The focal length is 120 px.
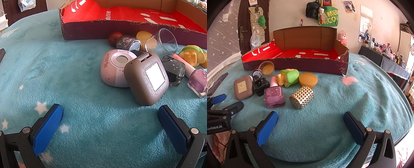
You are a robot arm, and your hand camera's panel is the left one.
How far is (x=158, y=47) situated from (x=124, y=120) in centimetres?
13.5

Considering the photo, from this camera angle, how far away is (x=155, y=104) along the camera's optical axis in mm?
112

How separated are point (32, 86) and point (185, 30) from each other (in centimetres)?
25.9

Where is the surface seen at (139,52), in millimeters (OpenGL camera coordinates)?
(49, 42, -148)

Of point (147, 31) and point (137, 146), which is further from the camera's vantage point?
point (147, 31)

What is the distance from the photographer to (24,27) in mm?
295

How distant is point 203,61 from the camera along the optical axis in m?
0.123

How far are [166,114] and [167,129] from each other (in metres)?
0.013

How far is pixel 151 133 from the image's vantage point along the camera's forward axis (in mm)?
92

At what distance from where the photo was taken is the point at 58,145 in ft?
0.285

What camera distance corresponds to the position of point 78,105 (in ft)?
0.375

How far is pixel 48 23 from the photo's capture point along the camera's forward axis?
28.0cm

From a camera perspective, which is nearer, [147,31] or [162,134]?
[162,134]

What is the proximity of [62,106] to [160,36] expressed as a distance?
187 mm

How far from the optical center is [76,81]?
5.33 inches

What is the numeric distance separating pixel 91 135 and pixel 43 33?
9.96 inches

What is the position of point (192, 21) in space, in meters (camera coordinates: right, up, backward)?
(0.282, 0.193, -0.244)

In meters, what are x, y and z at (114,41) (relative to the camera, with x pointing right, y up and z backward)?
(0.016, 0.066, -0.168)

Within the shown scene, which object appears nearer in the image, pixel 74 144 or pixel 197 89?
pixel 74 144

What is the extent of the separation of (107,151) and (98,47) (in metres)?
0.151

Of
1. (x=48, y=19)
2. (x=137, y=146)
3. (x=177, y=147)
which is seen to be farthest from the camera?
(x=48, y=19)

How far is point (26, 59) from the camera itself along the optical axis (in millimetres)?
169

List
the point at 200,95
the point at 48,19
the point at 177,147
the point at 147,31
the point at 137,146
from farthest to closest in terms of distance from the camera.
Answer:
the point at 48,19 → the point at 147,31 → the point at 200,95 → the point at 137,146 → the point at 177,147
